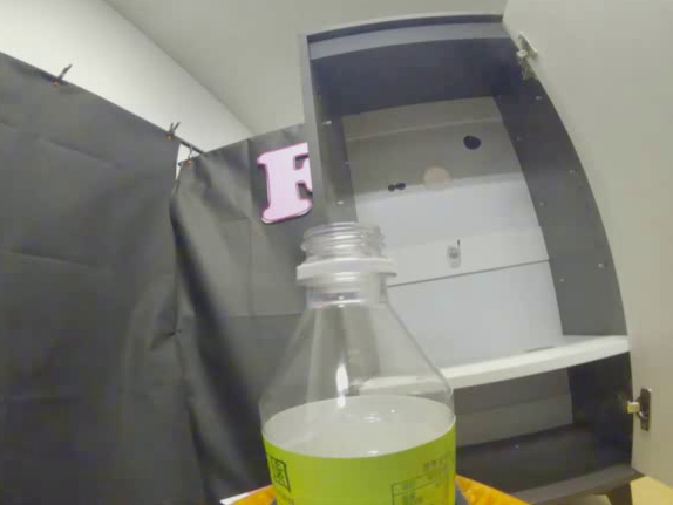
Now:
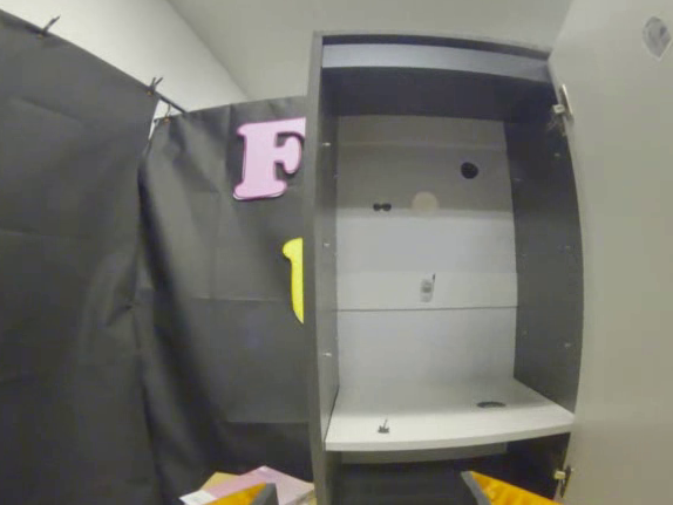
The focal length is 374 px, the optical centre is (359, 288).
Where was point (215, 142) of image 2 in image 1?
[238, 174]
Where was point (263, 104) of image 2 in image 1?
[277, 134]
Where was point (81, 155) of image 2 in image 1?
[109, 190]
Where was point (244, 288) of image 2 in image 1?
[282, 303]
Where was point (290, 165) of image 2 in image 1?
[310, 183]
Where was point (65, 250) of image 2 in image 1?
[99, 277]
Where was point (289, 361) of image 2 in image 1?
hidden
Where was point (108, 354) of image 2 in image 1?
[150, 382]
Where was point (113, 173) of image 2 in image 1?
[142, 209]
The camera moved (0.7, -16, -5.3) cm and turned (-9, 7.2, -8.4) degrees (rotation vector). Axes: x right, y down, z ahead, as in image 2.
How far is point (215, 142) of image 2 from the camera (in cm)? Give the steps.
In image 1: (238, 174)
Lens distortion: too large to triangulate
Depth ~ 117.5 cm
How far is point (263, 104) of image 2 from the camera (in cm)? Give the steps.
In image 1: (277, 134)
Lens distortion: too large to triangulate
Depth ~ 119.1 cm
